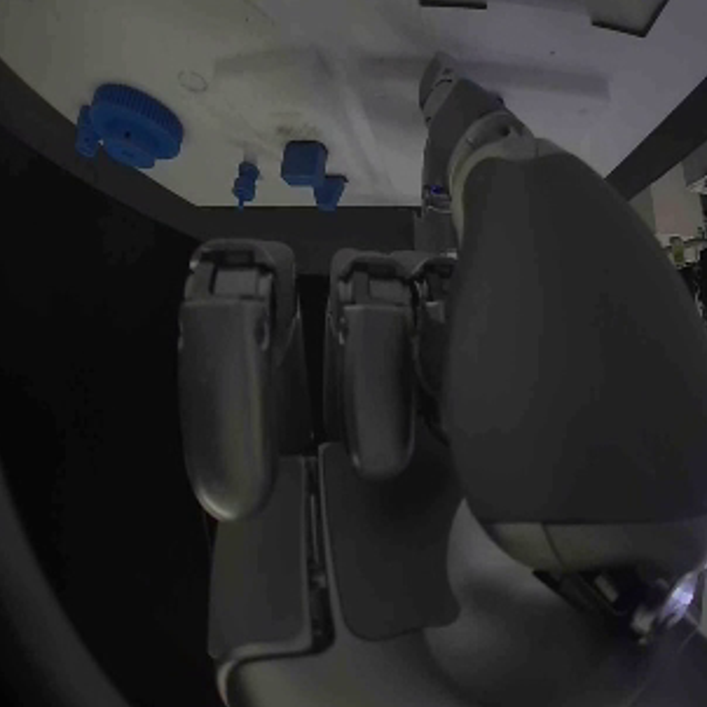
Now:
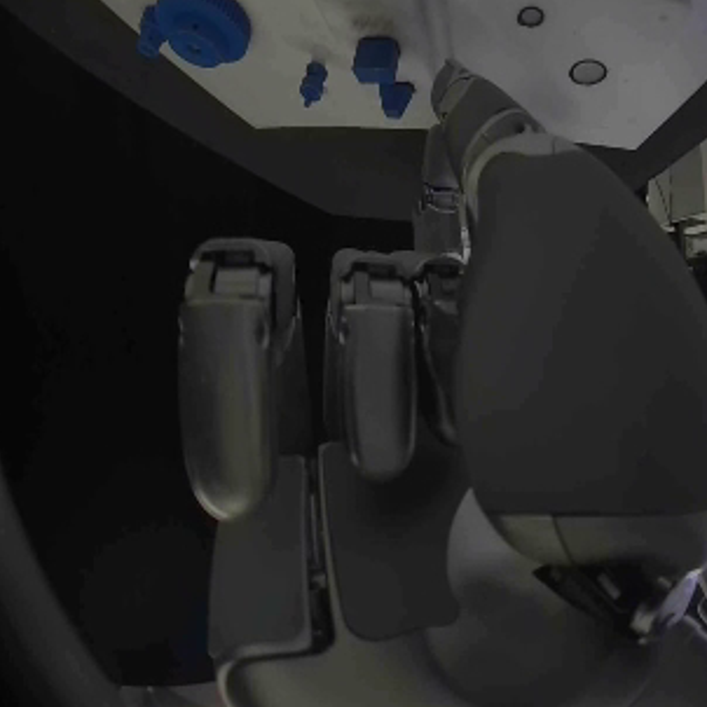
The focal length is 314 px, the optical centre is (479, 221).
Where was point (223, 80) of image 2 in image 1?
[163, 174]
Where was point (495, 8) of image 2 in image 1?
[413, 114]
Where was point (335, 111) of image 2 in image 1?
[274, 194]
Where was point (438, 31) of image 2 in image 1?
[362, 134]
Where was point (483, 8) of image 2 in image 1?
[401, 116]
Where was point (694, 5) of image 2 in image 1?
[615, 92]
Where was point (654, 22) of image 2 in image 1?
[574, 114]
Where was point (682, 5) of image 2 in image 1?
[601, 97]
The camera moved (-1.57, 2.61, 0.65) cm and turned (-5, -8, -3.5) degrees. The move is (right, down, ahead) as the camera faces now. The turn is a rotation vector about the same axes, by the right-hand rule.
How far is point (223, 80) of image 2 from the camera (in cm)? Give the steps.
Match in image 1: (163, 174)
Lens distortion: too large to triangulate
Estimated depth ≈ 19.2 cm
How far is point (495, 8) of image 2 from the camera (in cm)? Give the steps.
Match in image 1: (413, 114)
Lens distortion: too large to triangulate
Estimated depth ≈ 13.2 cm
